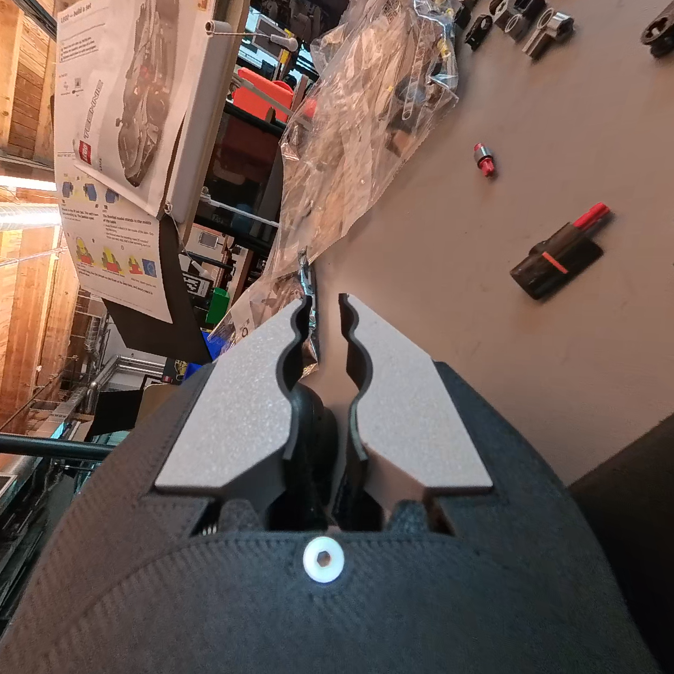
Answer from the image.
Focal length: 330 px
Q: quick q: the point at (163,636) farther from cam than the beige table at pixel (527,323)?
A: No.
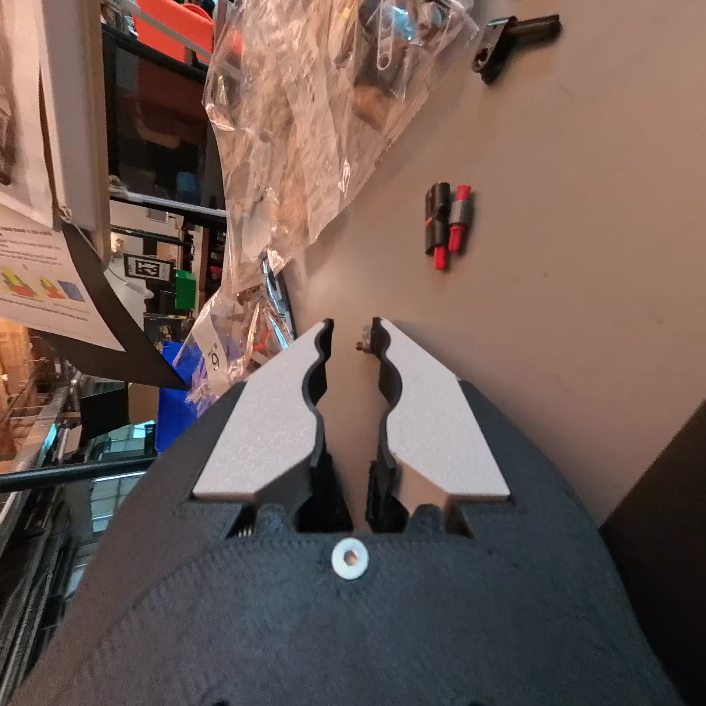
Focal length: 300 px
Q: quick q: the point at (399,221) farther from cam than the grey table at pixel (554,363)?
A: Yes.
